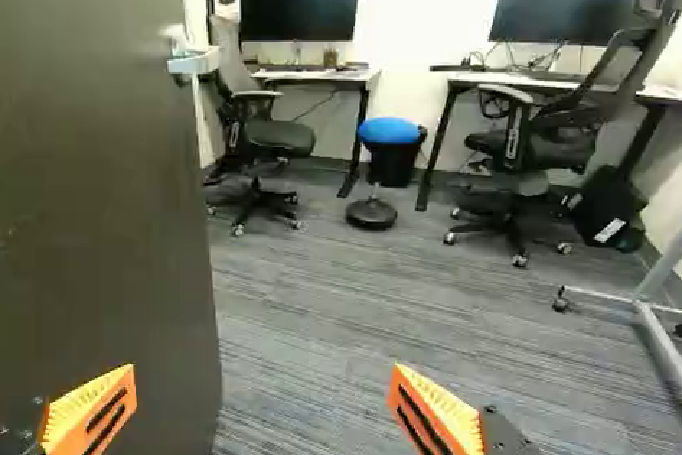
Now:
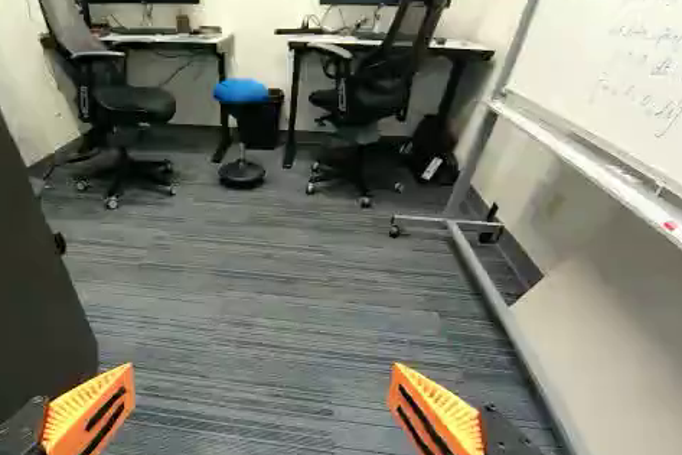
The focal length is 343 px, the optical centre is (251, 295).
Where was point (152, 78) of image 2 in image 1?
[290, 111]
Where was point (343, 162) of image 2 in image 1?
[494, 212]
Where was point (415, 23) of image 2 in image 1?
[623, 69]
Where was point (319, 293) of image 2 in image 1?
[463, 370]
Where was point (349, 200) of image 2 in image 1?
[499, 256]
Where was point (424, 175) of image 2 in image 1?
[598, 237]
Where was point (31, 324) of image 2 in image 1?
[187, 379]
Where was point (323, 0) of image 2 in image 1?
[493, 37]
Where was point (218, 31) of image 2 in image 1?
[365, 67]
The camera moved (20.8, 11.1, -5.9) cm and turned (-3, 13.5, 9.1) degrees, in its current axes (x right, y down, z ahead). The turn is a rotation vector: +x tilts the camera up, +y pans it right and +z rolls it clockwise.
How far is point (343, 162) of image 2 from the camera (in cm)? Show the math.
In image 1: (494, 212)
Lens distortion: small
Without the rotation = (494, 212) rotated by (3, -13.5, -9.1) degrees = (376, 176)
Disparity in x = 376 - 343 = 33 px
Pixels from centre = 376 - 251 = 125 px
Depth = (focal length * move right - pixels from centre * move ahead) / disparity = (343 * 20.8 - 125 * (-5.9)) / 33 = (7134.4 - (-737.5)) / 33 = 7871.9 / 33 = 238.5 cm
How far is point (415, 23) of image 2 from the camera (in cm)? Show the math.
In image 1: (623, 69)
Lens distortion: too large to triangulate
Depth by eye ~ 164.3 cm
